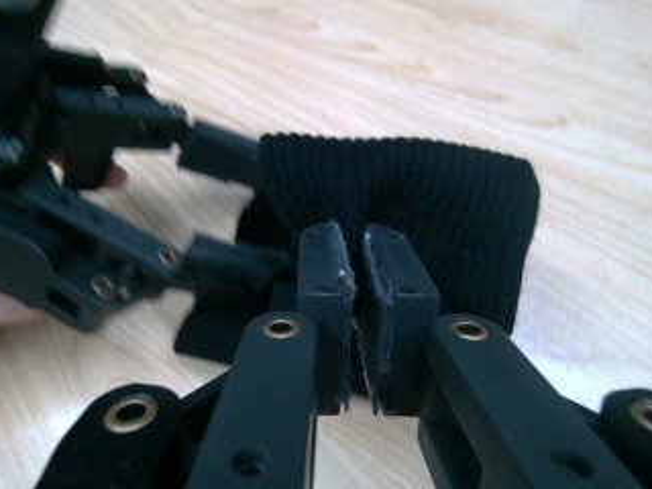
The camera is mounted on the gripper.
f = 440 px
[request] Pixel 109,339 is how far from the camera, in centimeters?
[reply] It's roughly 17.8 cm from the lens.
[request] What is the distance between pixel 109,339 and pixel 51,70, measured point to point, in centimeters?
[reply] That's roughly 10.4 cm.
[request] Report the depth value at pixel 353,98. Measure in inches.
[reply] Estimated at 9.7 in.
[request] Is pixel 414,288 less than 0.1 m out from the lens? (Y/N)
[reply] Y
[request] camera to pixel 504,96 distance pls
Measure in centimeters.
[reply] Estimated at 23.2 cm.
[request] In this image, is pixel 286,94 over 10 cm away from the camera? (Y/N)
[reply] Y
